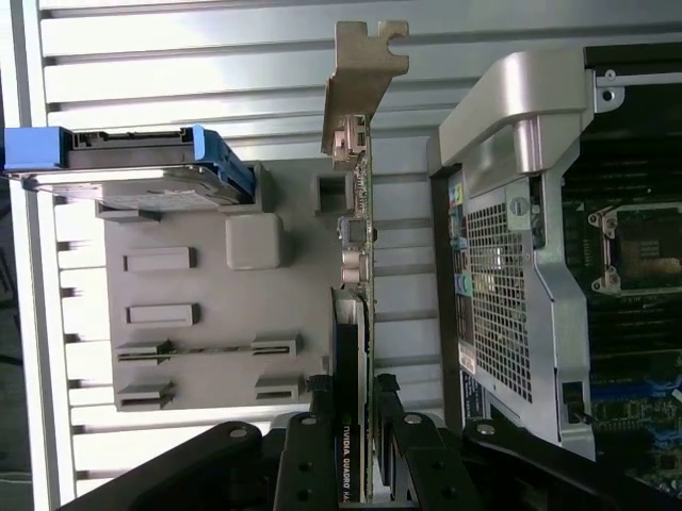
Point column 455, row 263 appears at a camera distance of 34 cm.
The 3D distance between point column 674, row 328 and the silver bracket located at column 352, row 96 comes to 36 cm.
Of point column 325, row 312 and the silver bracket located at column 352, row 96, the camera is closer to the silver bracket located at column 352, row 96.
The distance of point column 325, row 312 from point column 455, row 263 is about 12 cm.
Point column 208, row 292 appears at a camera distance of 35 cm.
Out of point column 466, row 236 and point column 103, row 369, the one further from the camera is point column 103, row 369.
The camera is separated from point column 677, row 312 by 35 cm.
